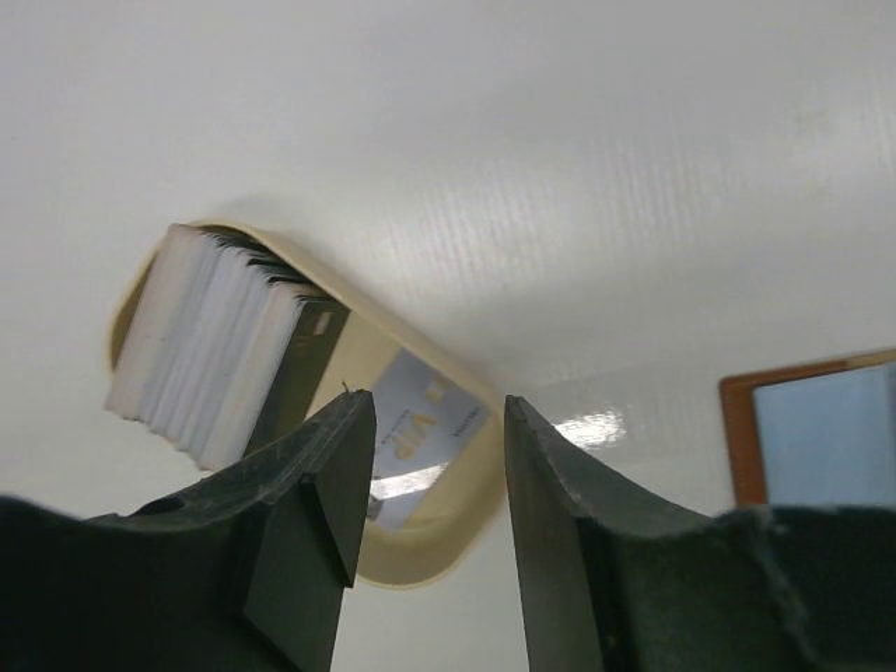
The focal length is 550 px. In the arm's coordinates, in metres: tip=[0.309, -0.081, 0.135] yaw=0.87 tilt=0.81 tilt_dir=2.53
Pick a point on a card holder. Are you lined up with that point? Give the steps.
Card holder: pixel (406, 556)
Where the gripper would land if lowered straight down: (465, 349)
Offset right in the picture ≈ -0.026 m
Offset up in the picture ≈ -0.101 m
Picture right, in the arm's axes = (cos(yaw), sin(yaw)) = (cos(0.87), sin(0.87)) = (0.645, 0.764)
Picture up, in the arm's axes = (-sin(yaw), cos(yaw)) = (-0.764, 0.645)
Move = offset right × picture right + offset up × picture up = -0.026 × (0.645, 0.764) + (-0.101) × (-0.764, 0.645) = (0.060, -0.085) m
Target = tip + move = (0.309, -0.081) + (0.060, -0.085) = (0.369, -0.166) m
Length of the move = √(0.060² + (-0.085)²) = 0.104 m
Lined up (within 0.02 m)? 0.104 ≥ 0.02, so no
